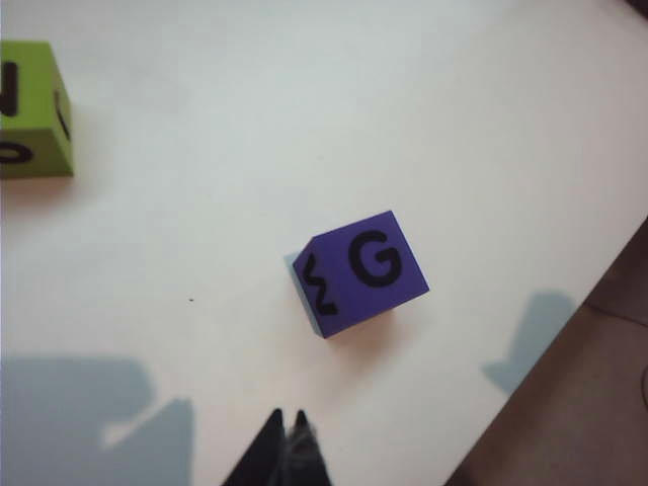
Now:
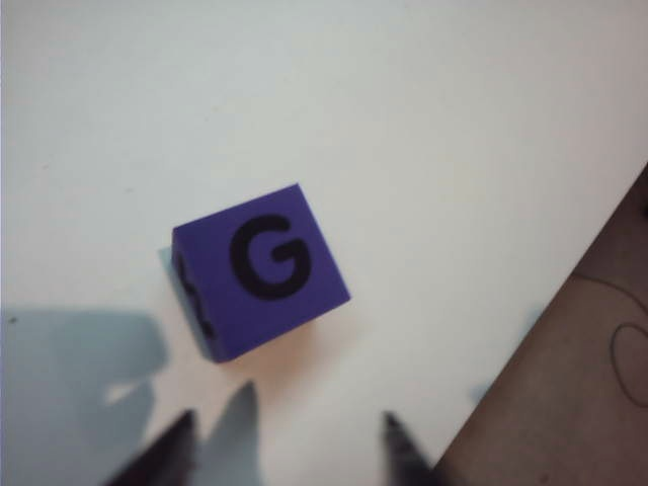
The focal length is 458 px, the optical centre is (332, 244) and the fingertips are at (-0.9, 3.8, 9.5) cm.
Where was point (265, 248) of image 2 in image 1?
[371, 253]
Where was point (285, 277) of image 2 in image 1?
[384, 273]
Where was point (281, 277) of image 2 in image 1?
[382, 273]
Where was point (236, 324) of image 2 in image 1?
[353, 302]
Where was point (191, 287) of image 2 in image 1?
[315, 279]
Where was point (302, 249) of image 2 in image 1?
[395, 254]
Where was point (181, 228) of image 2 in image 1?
[319, 237]
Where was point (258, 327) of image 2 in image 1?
[368, 305]
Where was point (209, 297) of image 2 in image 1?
[334, 284]
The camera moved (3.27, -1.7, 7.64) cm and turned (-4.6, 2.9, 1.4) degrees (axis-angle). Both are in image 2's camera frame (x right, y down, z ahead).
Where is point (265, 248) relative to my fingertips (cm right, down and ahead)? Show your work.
Match in image 1: (371, 253)
Lens distortion: small
Without the rotation = (371, 253) rotated by (4.6, -2.9, -1.4) degrees = (348, 216)
Shift in x = 348 − 265 = 83 px
Pixels from centre = 348 − 332 = 16 px
Depth = (focal length × move right − pixels from centre × move ahead) / shift = (458 × 3.27 − 16 × 7.64) / 83 = (1497.66 − 122.24) / 83 = 1375.42 / 83 = 16.6 cm
Right of the camera = (x − centre x) × depth / focal length = (265 − 332) × 16.6 / 458 = -2.4 cm
Down from the camera = (y − centre y) × depth / focal length = (248 − 244) × 16.6 / 458 = 0.1 cm
Offset = (right, down, depth) − fingertips = (-2.4, 0.1, 16.6) − (-0.9, 3.8, 9.5) = (-1.5, -3.7, 7.1) cm
Is that point where the fingertips would close? no
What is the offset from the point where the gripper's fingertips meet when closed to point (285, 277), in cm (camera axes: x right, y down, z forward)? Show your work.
Match in image 1: (384, 273)
Lens distortion: small
Without the rotation = (384, 273) rotated by (4.6, -2.9, -1.4) degrees = (361, 235)
Shift in x = 361 − 285 = 76 px
Pixels from centre = 361 − 332 = 29 px
Depth = (focal length × move right − pixels from centre × move ahead) / shift = (458 × 3.27 − 29 × 7.64) / 76 = (1497.66 − 221.56) / 76 = 1276.1 / 76 = 16.8 cm
Right of the camera = (x − centre x) × depth / focal length = (285 − 332) × 16.8 / 458 = -1.7 cm
Down from the camera = (y − centre y) × depth / focal length = (277 − 244) × 16.8 / 458 = 1.2 cm
Offset = (right, down, depth) − fingertips = (-1.7, 1.2, 16.8) − (-0.9, 3.8, 9.5) = (-0.8, -2.6, 7.3) cm
Is that point where the fingertips would close? no
